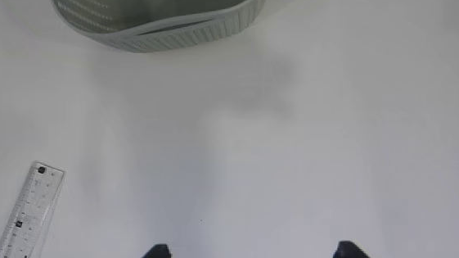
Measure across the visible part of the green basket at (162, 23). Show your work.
Physical span ≈ 12.8 cm
Edges: (65, 20), (253, 20)
Span in pixels = 253 - 65 = 188 px
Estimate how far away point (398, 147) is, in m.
0.338
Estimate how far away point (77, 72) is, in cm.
35.1
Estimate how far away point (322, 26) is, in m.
0.339
